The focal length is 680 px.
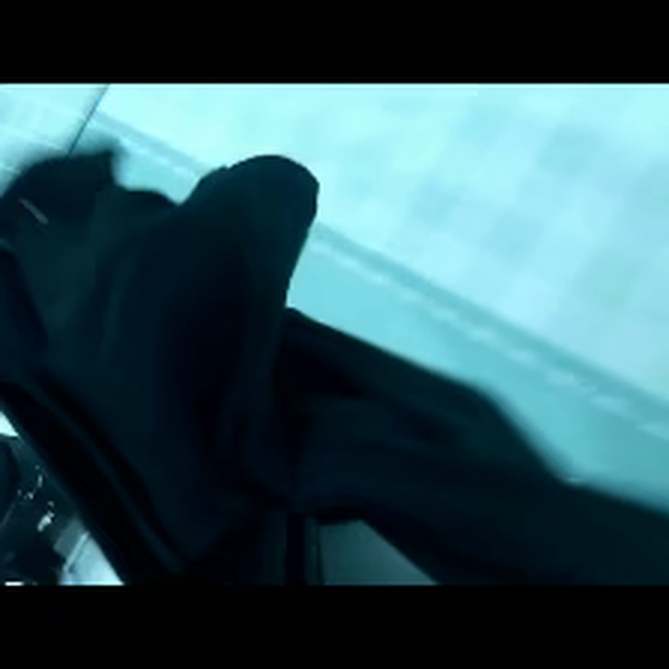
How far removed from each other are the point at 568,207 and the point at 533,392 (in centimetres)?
14.4

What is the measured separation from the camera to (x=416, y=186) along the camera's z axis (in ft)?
1.878

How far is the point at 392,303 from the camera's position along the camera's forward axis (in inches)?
21.92

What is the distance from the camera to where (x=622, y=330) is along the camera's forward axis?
470 mm

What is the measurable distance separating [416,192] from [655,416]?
0.836 feet

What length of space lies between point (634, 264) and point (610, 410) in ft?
0.348

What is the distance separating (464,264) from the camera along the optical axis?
1.760 feet

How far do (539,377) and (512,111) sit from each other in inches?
8.86

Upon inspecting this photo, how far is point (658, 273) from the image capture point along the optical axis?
18.53 inches

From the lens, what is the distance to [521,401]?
49.0 centimetres

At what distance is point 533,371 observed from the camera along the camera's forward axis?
1.610 feet

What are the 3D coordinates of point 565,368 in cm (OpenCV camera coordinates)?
(19.3, -0.2, 48.0)

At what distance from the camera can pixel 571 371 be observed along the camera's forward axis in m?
0.478

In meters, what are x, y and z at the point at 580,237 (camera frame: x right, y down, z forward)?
(0.212, -0.098, 0.501)

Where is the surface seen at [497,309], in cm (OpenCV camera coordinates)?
(15.6, -4.7, 51.5)

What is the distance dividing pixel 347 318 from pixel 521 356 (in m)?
0.146

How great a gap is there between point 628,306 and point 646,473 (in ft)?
0.378

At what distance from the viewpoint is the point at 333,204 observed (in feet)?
2.000
